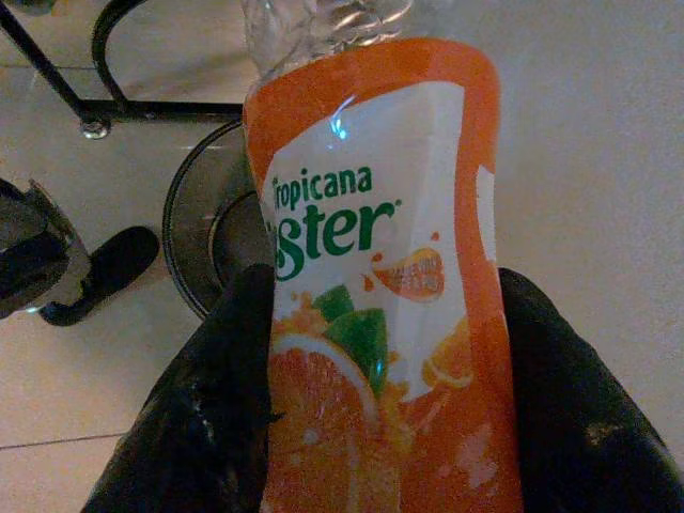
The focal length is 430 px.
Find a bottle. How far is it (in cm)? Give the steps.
Pixel: (371, 112)
Edges: (275, 261), (493, 251)
Size in pixels = sqrt((493 - 275)^2 + (261 - 251)^2) = 218 px
Real size: about 3.8 cm
Distance from the camera = focal length * real size / size in pixels = 430 * 3.8 / 218 = 7.5 cm
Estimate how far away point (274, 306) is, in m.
0.076
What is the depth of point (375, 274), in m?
0.070
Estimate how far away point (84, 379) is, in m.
0.600
